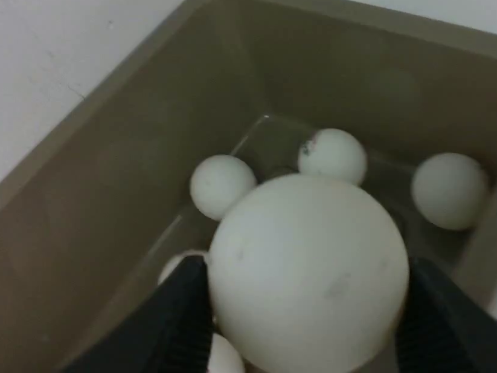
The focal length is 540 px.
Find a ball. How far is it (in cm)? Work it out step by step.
Location: (307, 272)
Endpoints: (208, 273), (408, 273)
Span in pixels = 408 - 208 = 200 px
True span ≈ 3.9 cm
Depth = focal length · true span / span in pixels = 540 · 3.9 / 200 = 10.5 cm
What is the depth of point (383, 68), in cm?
25.9
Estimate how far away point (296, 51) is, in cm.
29.0
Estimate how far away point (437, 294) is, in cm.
9.6
